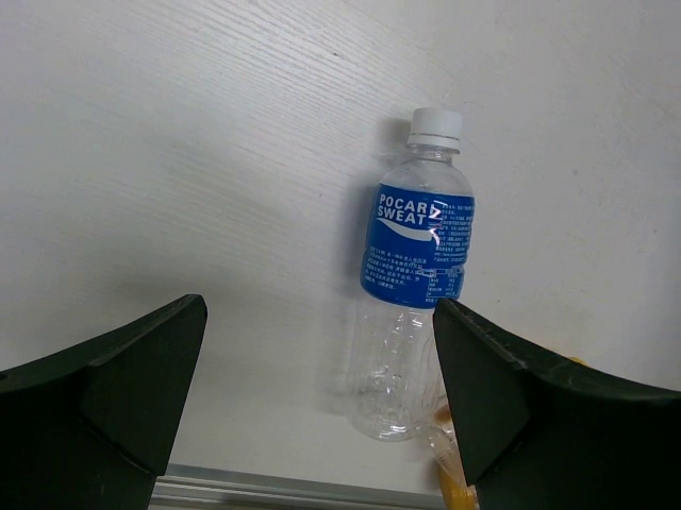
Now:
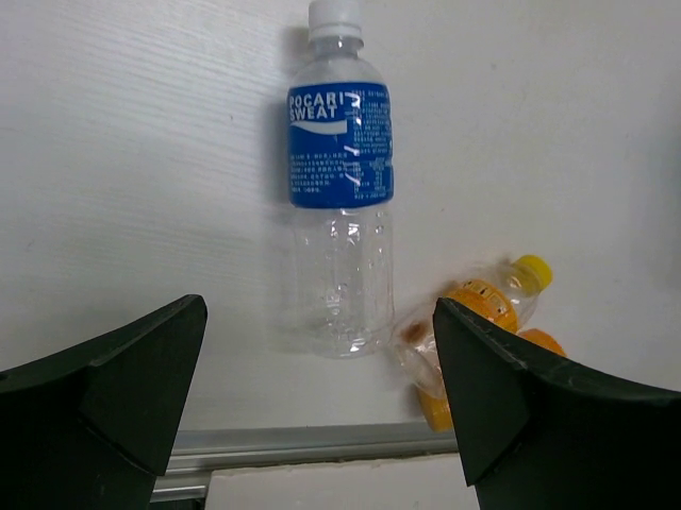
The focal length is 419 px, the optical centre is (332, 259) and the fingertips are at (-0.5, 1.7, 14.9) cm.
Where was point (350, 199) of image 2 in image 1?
[420, 301]
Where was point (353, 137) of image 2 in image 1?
[436, 246]
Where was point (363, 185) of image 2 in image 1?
[435, 290]
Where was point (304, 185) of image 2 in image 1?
[379, 278]
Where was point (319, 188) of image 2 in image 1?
[394, 285]
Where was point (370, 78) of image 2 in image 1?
[461, 190]
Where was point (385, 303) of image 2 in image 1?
[431, 397]
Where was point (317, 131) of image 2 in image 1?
[402, 233]
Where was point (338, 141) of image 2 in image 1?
[421, 247]
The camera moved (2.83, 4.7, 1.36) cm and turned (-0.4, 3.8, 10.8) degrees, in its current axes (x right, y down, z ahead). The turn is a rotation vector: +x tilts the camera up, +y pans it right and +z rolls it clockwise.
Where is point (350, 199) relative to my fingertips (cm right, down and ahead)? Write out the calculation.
Match in image 1: (420, 301)
Lens distortion: small
With the camera's turn undone = (420, 301) rotated by (0.4, -3.8, -10.8) degrees = (397, 283)
Disparity in y = 283 - 199 = 84 px
Pixels from centre = 283 - 259 = 24 px
Depth = (focal length * move down - pixels from centre * move ahead) / disparity = (419 * 4.7 - 24 * 1.36) / 84 = (1969.3 - 32.64) / 84 = 1936.66 / 84 = 23.1 cm
Right of the camera = (x - centre x) * depth / focal length = (350 - 332) * 23.1 / 419 = 1.0 cm
Down from the camera = (y - centre y) * depth / focal length = (199 - 259) * 23.1 / 419 = -3.3 cm
From the fingertips = (right, down, depth) - fingertips = (1.0, -3.3, 23.1) - (-0.5, 1.7, 14.9) = (1.5, -5.0, 8.2) cm
Is that point where the fingertips would close? no
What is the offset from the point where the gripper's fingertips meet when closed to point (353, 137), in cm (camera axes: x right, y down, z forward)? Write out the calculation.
Match in image 1: (436, 246)
Lens distortion: small
With the camera's turn undone = (436, 246) rotated by (0.4, -3.8, -10.8) degrees = (403, 227)
Disparity in y = 227 - 137 = 90 px
Pixels from centre = 227 - 259 = -32 px
Depth = (focal length * move down - pixels from centre * move ahead) / disparity = (419 * 4.7 - (-32) * 1.36) / 90 = (1969.3 - (-43.52)) / 90 = 2012.82 / 90 = 22.4 cm
Right of the camera = (x - centre x) * depth / focal length = (353 - 332) * 22.4 / 419 = 1.1 cm
Down from the camera = (y - centre y) * depth / focal length = (137 - 259) * 22.4 / 419 = -6.5 cm
From the fingertips = (right, down, depth) - fingertips = (1.1, -6.5, 22.4) - (-0.5, 1.7, 14.9) = (1.6, -8.2, 7.5) cm
Is that point where the fingertips would close? no
